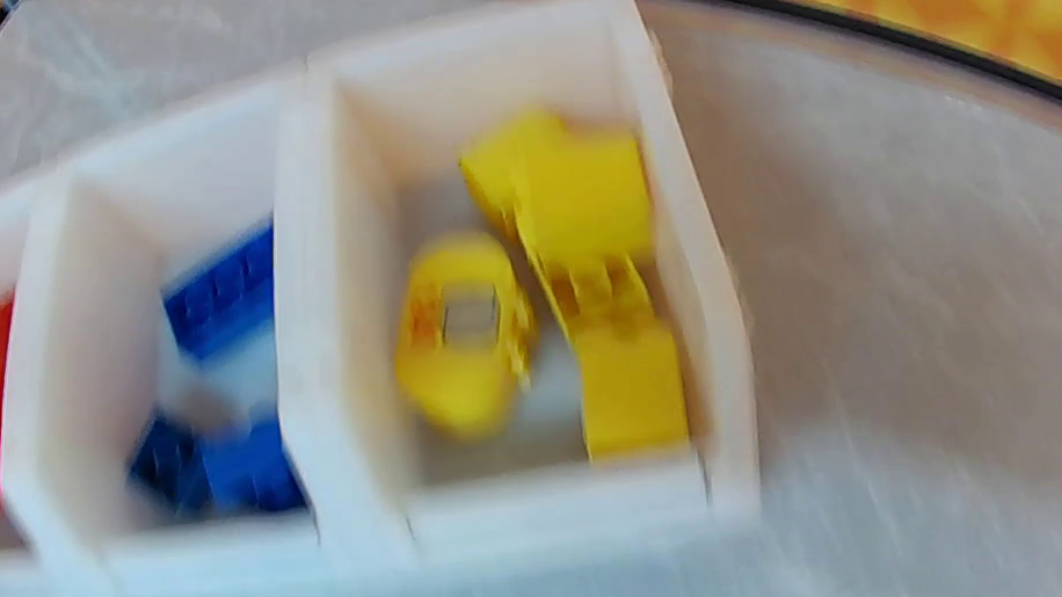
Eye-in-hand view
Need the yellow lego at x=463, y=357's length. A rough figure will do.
3 inches
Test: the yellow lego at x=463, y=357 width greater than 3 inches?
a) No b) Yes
a)
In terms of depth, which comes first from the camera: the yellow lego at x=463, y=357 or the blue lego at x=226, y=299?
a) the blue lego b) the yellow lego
b)
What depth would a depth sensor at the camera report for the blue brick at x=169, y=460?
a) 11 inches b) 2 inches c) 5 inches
a)
